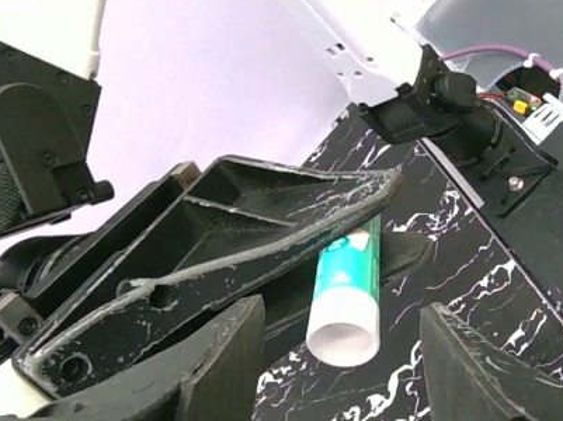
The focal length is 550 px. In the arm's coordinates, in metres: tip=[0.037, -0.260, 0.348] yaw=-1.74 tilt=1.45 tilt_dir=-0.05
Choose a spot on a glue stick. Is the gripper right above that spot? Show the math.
Glue stick: at (348, 291)
Where the gripper would land: (340, 317)
Offset right in the picture ≈ 0.004 m
Offset up in the picture ≈ 0.007 m
Picture right, in the arm's axes = (cos(yaw), sin(yaw)) = (cos(-1.74), sin(-1.74)) = (-0.168, -0.986)
Picture up, in the arm's axes = (-sin(yaw), cos(yaw)) = (0.986, -0.168)
Move = offset right * picture right + offset up * picture up = 0.004 * (-0.168, -0.986) + 0.007 * (0.986, -0.168) = (0.006, -0.005) m
New position = tip + move = (0.037, -0.260) + (0.006, -0.005) = (0.043, -0.265) m
Distance to move = sqrt(0.006^2 + (-0.005)^2) = 0.008 m
Lined up (within 0.02 m)? 0.008 < 0.02, so yes
